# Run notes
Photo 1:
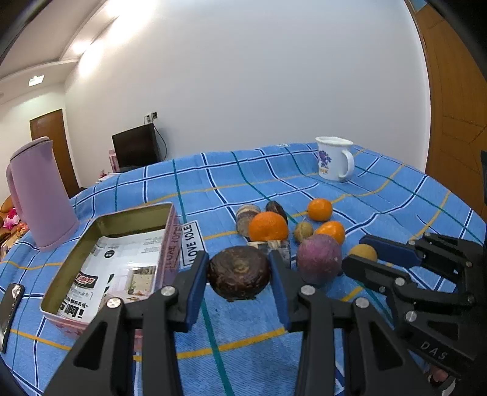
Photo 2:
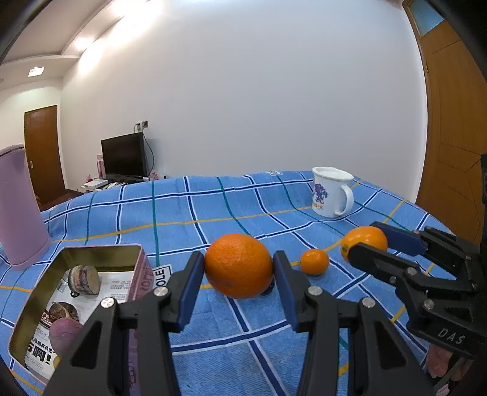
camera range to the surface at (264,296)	0.195 meters.
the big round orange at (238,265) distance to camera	0.105 meters.
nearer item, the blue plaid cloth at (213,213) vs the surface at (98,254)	The surface at (98,254).
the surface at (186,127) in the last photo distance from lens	1.413 meters.
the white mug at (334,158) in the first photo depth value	0.379 meters.
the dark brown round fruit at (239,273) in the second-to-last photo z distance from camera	0.099 meters.
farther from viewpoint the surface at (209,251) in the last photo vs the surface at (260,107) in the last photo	The surface at (260,107) in the last photo.
